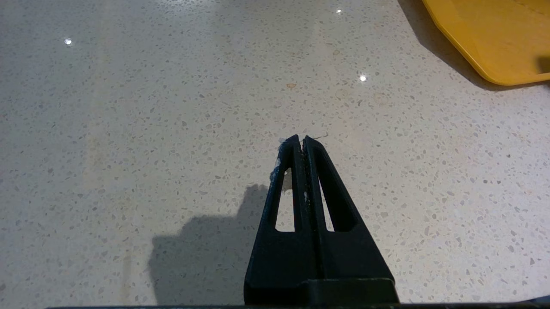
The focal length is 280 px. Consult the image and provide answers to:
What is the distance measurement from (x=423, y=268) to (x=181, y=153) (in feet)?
0.680

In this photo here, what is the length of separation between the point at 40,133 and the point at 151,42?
0.432 ft

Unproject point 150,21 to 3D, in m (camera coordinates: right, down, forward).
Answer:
(-0.134, -0.143, 0.300)

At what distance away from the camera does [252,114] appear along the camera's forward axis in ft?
0.829

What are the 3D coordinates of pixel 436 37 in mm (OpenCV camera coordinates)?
(170, -125, 296)

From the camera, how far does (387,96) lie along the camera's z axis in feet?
0.865

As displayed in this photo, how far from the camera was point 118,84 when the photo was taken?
265 millimetres

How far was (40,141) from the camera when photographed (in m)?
0.239

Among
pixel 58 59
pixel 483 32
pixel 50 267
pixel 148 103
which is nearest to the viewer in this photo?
pixel 50 267

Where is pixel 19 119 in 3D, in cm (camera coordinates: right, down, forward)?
(-22.8, -3.1, 24.8)

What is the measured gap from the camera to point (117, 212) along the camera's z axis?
0.215 m

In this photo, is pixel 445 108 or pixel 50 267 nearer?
pixel 50 267

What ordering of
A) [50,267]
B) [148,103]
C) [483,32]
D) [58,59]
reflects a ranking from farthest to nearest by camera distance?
[483,32] > [58,59] > [148,103] > [50,267]

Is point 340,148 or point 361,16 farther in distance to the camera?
point 361,16

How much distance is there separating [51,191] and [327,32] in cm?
29.1

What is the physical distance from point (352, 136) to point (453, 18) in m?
0.160

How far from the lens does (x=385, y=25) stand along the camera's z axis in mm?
303

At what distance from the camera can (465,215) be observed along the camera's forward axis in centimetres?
21.8

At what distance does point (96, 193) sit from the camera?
22.1 centimetres

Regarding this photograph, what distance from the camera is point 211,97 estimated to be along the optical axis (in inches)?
10.26

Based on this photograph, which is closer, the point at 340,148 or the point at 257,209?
the point at 257,209

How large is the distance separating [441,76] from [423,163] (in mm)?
101

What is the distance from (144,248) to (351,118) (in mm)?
199
